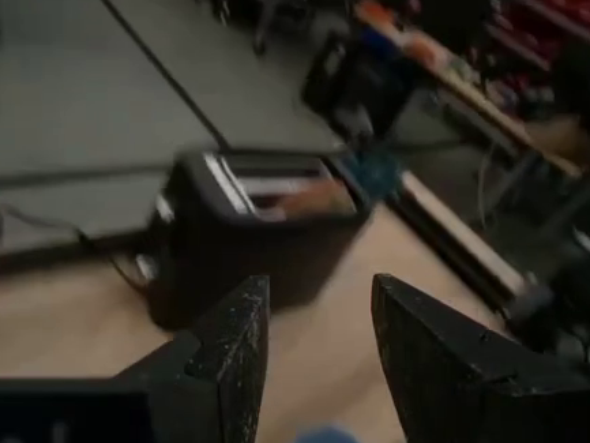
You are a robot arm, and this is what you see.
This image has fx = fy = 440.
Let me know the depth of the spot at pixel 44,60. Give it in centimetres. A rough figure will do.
Its depth is about 229 cm.
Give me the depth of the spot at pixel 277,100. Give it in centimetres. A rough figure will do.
It's about 324 cm away.
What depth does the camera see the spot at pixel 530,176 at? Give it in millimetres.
3295 mm, roughly.
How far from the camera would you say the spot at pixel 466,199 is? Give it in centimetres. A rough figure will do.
Its depth is about 331 cm.
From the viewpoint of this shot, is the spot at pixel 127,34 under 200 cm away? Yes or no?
no
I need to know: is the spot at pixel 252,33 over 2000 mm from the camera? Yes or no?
yes
